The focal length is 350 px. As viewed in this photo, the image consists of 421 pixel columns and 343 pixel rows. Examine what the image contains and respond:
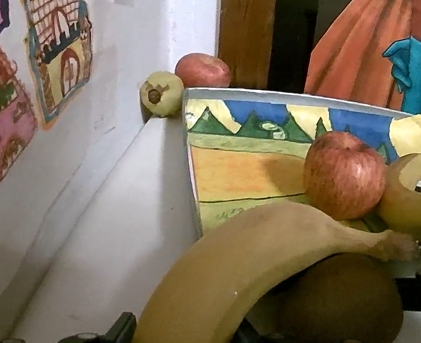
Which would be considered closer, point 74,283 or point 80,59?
point 74,283

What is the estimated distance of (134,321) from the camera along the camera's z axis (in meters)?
0.127

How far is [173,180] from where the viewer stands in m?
0.280

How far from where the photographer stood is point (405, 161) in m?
0.266

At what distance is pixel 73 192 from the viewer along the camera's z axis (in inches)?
8.73

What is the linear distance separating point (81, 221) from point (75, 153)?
0.048m

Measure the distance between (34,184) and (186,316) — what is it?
4.12 inches

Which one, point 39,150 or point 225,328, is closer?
point 225,328

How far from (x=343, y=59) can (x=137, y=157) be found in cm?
55.7

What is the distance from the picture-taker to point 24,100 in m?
0.140

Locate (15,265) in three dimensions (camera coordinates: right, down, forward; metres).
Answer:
(-0.092, 0.041, 0.139)

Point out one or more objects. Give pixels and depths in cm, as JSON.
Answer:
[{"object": "red apple", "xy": [202, 69], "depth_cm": 41.7}, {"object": "painted tray", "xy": [272, 95], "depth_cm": 39.2}, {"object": "small greenish fruit", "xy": [161, 93], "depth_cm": 35.9}, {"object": "long yellow banana", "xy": [202, 288], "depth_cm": 11.9}]

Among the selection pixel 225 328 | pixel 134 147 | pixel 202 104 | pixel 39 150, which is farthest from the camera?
pixel 202 104

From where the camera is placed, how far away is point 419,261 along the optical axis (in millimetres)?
179

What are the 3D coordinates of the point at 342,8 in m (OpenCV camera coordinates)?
(0.268, -0.342, 0.611)

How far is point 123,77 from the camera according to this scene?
30.2 centimetres

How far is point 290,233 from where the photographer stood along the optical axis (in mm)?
138

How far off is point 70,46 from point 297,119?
27.8 centimetres
